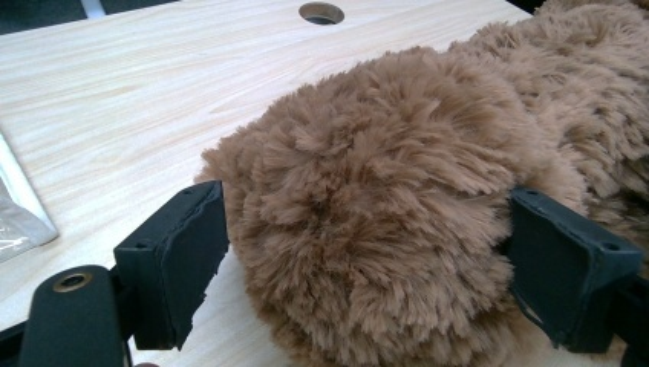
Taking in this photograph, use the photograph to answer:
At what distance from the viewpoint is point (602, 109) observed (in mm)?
131

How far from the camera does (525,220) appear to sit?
0.257 ft

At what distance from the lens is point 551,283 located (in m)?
0.072

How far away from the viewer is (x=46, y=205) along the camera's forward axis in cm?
19.5

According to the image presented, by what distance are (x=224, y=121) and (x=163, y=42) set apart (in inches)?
4.75

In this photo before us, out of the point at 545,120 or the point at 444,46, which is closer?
the point at 545,120

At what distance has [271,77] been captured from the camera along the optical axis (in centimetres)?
28.7

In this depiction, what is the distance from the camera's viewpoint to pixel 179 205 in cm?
8.1

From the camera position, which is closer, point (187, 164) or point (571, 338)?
point (571, 338)

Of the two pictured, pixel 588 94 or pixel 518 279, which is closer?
pixel 518 279

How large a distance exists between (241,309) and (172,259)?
11.5 cm

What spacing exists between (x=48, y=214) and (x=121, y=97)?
10.6 cm

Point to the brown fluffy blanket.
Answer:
[383, 190]

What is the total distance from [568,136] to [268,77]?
0.227 m

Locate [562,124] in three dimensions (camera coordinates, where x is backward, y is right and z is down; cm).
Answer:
(-11.2, 8.1, -2.0)

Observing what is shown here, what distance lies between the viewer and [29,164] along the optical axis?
0.210 metres

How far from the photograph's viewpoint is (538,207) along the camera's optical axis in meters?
0.076

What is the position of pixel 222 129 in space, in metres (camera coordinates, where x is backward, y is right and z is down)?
(-0.245, -0.075, -0.041)
